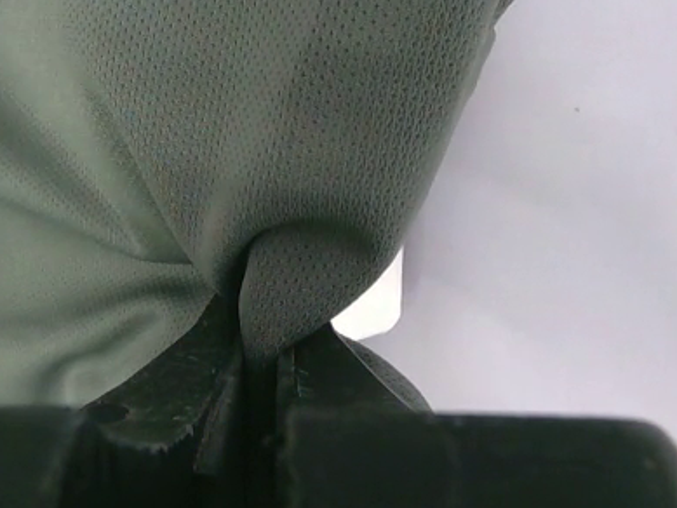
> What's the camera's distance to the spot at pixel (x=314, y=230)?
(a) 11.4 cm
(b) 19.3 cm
a
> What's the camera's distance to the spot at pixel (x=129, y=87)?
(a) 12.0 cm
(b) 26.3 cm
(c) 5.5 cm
a
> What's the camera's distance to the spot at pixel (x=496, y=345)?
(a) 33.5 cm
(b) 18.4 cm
a
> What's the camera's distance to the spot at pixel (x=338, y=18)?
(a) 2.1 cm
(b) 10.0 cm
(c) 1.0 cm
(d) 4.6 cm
b
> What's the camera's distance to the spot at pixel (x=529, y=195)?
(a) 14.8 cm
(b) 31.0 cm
b
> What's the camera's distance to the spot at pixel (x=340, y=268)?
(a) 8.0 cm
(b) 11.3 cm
b
